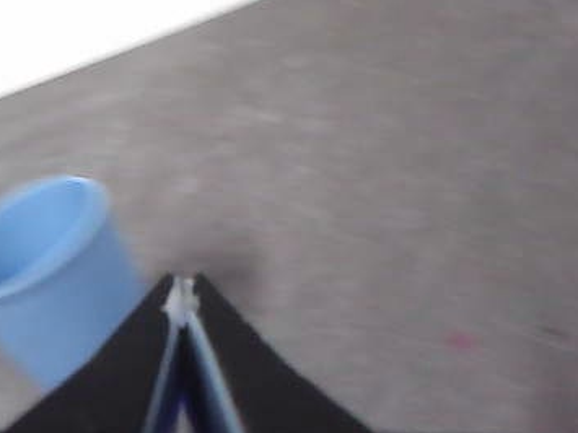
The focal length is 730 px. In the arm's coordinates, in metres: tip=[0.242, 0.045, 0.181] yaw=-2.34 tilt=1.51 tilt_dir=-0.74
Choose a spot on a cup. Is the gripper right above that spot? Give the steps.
Cup: at (43, 272)
Spot straight below the gripper: below the image
Gap right in the image: about -0.086 m
Gap up in the image: about 0.138 m
Image right, in the arm's axes = (cos(yaw), sin(yaw)) = (cos(-2.34), sin(-2.34)) = (-0.696, -0.718)
Image up, in the arm's axes = (-sin(yaw), cos(yaw)) = (0.718, -0.696)
Move = gap right * image right + gap up * image up = -0.086 * (-0.696, -0.718) + 0.138 * (0.718, -0.696) = (0.159, -0.034) m
New position = tip + move = (0.242, 0.045) + (0.159, -0.034) = (0.401, 0.011) m
Length of the move = sqrt(0.159^2 + (-0.034)^2) = 0.163 m
Lined up (within 0.02 m)? 0.163 >= 0.02, so no
